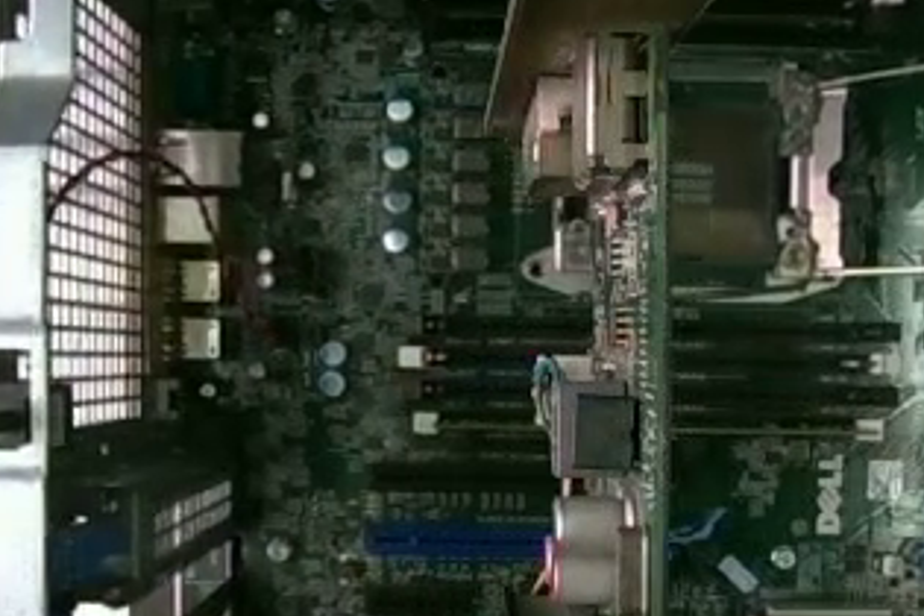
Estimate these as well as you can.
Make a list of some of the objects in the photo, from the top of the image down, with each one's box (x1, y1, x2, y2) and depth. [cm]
black RAM slot: [672, 311, 903, 352]; 37.5 cm
black RAM slot: [678, 340, 883, 373]; 37.4 cm
black RAM slot: [675, 349, 880, 390]; 37.4 cm
black RAM slot: [675, 370, 901, 411]; 37.5 cm
black RAM slot: [675, 384, 901, 419]; 37.4 cm
black RAM slot: [675, 411, 857, 440]; 37.5 cm
blue expansion slot: [364, 522, 549, 563]; 37.5 cm

